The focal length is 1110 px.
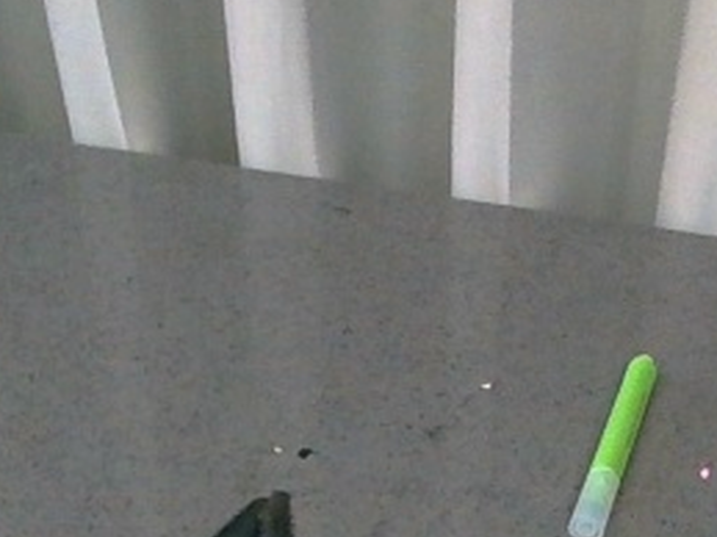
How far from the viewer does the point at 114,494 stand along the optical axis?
19.95 inches

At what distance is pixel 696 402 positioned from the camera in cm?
55.0

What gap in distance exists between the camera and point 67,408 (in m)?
0.563

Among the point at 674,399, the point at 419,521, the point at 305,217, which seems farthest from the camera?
the point at 305,217

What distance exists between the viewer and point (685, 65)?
666mm

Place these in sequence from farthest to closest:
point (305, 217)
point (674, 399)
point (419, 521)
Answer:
point (305, 217) > point (674, 399) > point (419, 521)

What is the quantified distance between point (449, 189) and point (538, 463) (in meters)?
0.296

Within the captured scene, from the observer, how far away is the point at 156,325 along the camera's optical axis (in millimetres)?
626

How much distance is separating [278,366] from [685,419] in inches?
8.34

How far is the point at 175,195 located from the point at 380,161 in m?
0.142

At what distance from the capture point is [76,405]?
56.5 centimetres

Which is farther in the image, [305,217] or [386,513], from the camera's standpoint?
[305,217]

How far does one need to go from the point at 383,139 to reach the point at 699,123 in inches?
8.64

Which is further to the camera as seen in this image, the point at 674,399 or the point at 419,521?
the point at 674,399

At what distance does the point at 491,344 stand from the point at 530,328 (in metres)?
0.030

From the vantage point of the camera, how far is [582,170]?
736 mm

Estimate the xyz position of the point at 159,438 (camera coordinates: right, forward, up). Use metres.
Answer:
(-0.094, 0.541, -0.082)

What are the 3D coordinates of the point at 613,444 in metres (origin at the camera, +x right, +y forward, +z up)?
(0.120, 0.507, -0.082)

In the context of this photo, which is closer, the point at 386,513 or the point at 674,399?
the point at 386,513

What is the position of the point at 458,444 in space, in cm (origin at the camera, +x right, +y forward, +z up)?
(4.8, 52.7, -8.5)

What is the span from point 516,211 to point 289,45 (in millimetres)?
183

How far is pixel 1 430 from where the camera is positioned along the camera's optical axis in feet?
1.804

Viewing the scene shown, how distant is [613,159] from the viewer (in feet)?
2.415
